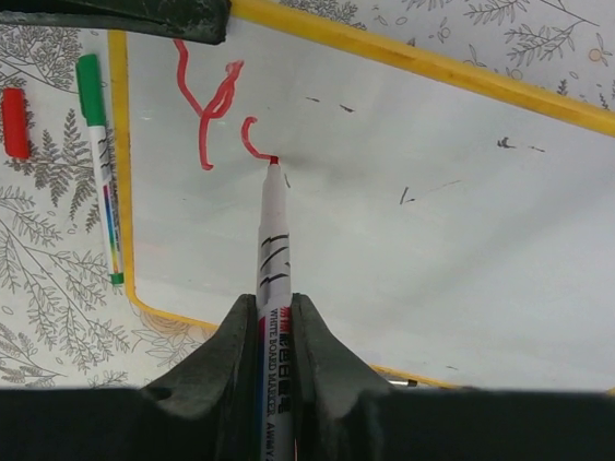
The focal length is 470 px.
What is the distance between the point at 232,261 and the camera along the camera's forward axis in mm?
235

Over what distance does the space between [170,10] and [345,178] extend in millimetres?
85

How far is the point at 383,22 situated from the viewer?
309 mm

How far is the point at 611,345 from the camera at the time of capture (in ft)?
0.822

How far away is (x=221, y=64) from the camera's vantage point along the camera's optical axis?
0.148m

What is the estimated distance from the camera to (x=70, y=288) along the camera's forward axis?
0.299 metres

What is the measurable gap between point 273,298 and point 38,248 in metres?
0.232

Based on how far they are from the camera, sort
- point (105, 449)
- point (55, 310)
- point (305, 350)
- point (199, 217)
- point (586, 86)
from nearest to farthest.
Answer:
point (105, 449), point (305, 350), point (199, 217), point (55, 310), point (586, 86)

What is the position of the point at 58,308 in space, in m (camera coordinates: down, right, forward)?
(0.052, -0.165, 0.299)

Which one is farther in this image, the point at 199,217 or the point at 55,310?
the point at 55,310

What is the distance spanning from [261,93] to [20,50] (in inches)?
8.39

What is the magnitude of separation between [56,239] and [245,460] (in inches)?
10.21

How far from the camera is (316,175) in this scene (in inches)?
7.13

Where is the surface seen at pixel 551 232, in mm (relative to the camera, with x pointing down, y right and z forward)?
(1, 95, 190)

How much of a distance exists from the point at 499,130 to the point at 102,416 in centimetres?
15.2

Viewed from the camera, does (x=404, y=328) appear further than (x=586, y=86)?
No

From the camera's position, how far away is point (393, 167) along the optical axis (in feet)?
0.571

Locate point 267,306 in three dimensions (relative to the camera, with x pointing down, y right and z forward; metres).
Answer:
(0.021, -0.011, 0.128)

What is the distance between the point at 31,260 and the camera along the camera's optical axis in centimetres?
29.3

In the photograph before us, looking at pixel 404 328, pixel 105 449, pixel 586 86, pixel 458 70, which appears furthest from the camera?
pixel 586 86

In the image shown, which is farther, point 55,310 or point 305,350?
point 55,310

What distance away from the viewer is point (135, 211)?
0.211 meters

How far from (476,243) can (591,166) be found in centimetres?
5.3
